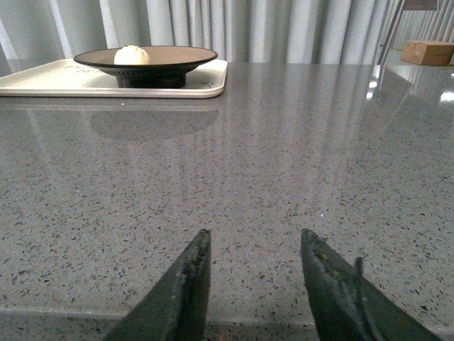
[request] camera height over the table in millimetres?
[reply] About 123mm.
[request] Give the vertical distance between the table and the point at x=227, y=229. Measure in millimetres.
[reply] About 0mm.
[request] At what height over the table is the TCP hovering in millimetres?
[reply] About 51mm.
